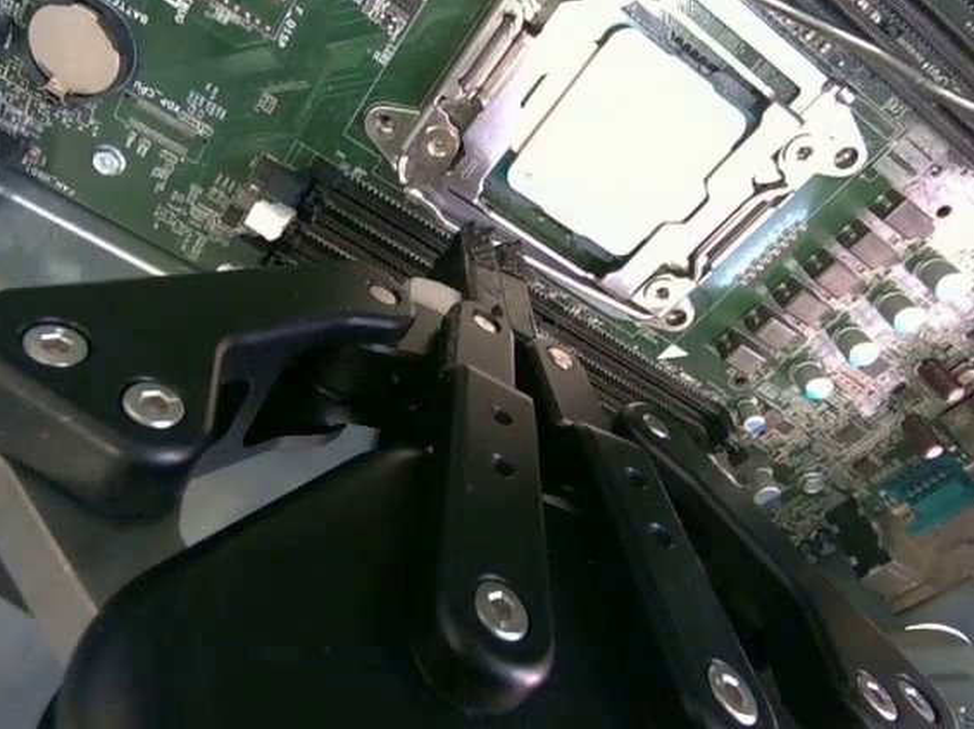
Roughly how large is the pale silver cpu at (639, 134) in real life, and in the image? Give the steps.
True span ≈ 4.3 cm
Edges: (568, 227), (690, 69)
Apparent span = √((690 − 568)² + (227 − 69)²) = 200 px
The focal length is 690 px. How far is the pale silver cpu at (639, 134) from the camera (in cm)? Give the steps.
Depth = focal length × true span / apparent span = 690 × 4.3 / 200 = 14.8 cm
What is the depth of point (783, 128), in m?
0.15
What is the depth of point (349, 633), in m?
0.06
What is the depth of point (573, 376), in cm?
12.2
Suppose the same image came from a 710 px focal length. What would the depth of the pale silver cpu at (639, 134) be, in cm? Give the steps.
Depth = focal length × true span / apparent span = 710 × 4.3 / 200 = 15.3 cm
